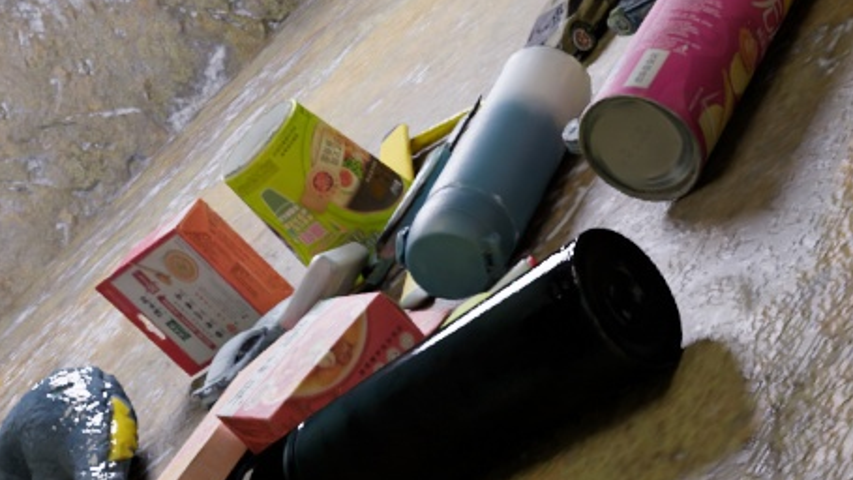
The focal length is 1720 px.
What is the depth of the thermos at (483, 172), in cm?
107.8
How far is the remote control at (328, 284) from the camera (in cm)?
117.5
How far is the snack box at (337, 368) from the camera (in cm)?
104.9
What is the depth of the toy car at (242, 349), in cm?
125.2
